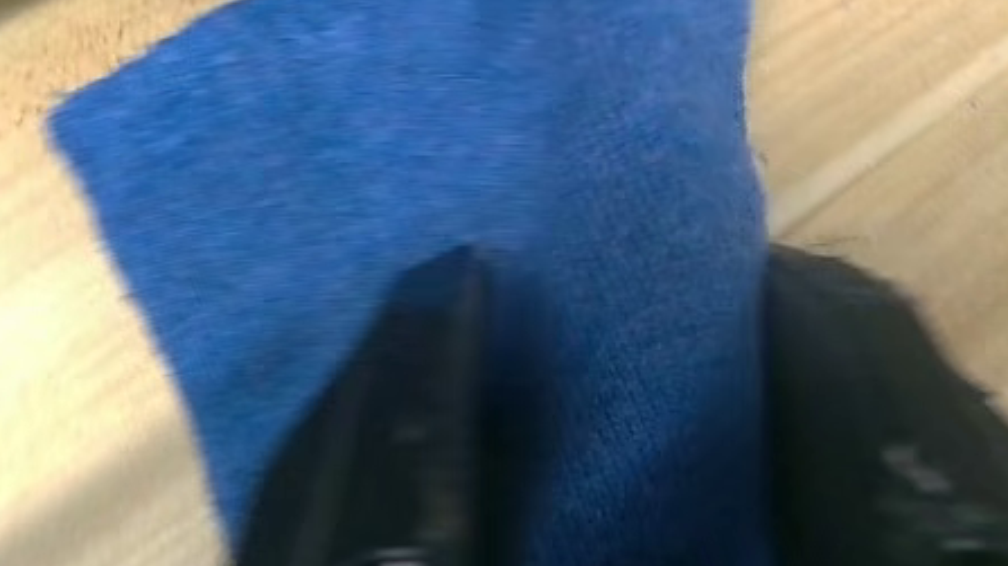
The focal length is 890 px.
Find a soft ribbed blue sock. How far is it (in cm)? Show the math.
Location: (494, 64)
Edge pixels: (131, 285), (764, 223)
Apparent size = √((764 - 131)² + (285 - 223)²) = 636 px
Physical size ≈ 7.0 cm
Distance = focal length · physical size / apparent size = 890 · 7.0 / 636 = 9.8 cm
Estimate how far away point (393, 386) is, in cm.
6.9
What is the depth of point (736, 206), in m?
0.092
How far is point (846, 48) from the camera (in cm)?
12.5
